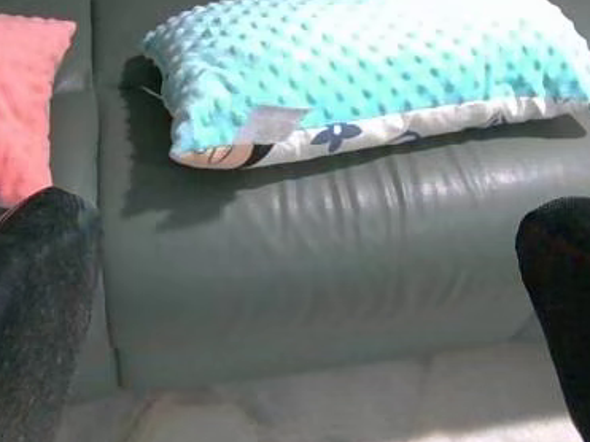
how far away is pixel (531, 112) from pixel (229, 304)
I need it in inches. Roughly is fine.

Measured point to point, pixel (229, 304) and pixel (531, 112) are 14 in apart.

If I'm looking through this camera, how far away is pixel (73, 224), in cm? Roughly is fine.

The distance from the camera to pixel (73, 224) is 9 cm.

